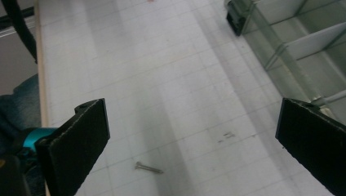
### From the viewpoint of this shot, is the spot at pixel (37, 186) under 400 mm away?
yes

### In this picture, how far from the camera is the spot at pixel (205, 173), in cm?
Around 14.8 cm.

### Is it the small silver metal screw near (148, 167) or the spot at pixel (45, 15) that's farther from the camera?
The more distant is the spot at pixel (45, 15).

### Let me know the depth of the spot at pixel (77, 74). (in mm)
Estimated at 196 mm.

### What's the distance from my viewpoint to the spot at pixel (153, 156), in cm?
Its depth is about 15.7 cm.

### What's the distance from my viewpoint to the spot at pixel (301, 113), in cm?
Roughly 7.6 cm.

